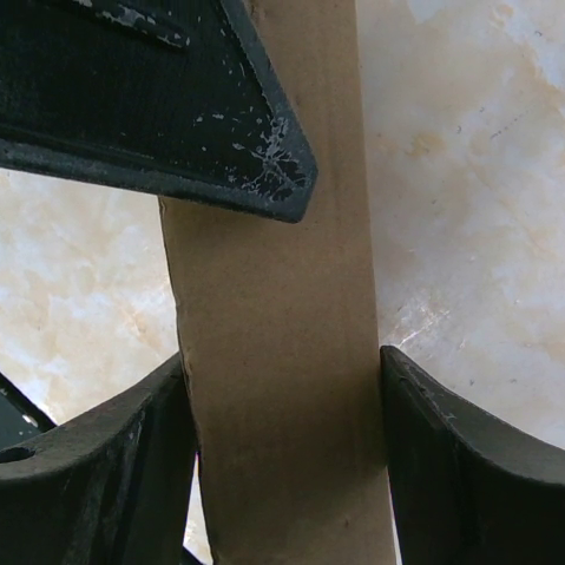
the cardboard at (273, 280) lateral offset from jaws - Left 4 mm.
